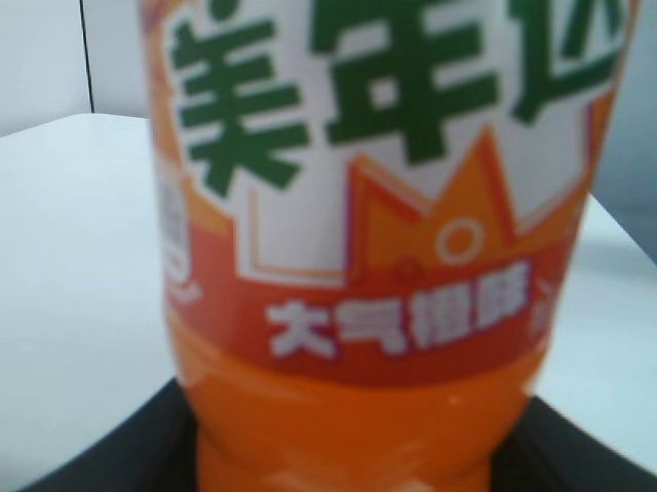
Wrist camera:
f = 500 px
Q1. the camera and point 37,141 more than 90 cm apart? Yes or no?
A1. no

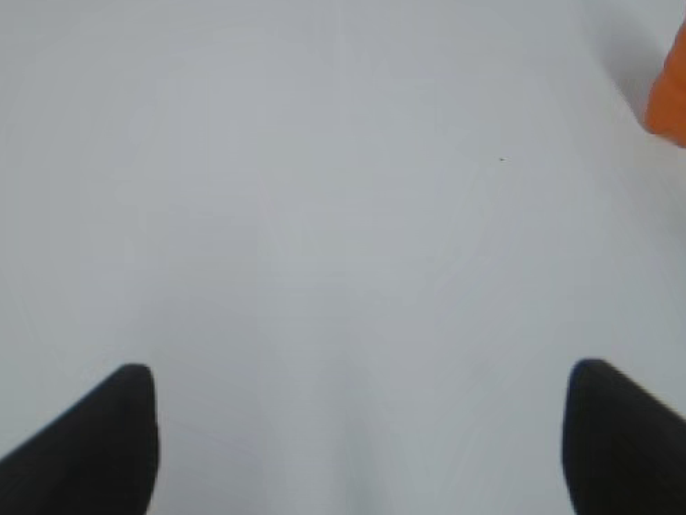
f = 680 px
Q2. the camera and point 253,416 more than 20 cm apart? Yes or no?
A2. yes

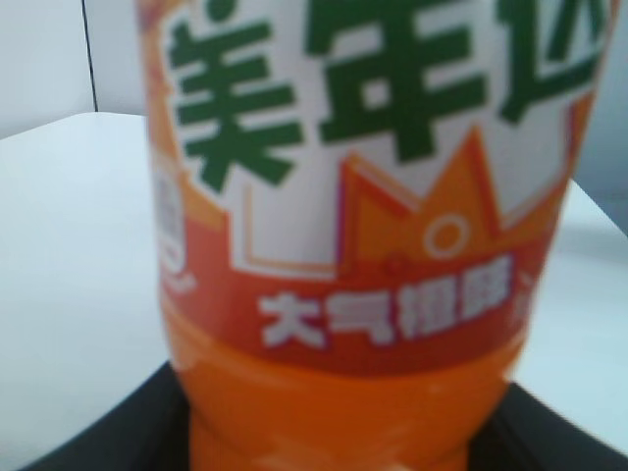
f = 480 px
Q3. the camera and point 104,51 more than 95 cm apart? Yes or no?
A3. no

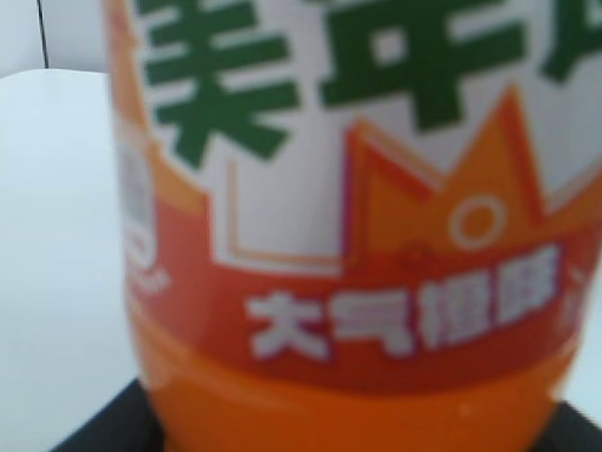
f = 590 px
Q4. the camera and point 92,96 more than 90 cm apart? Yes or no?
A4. no

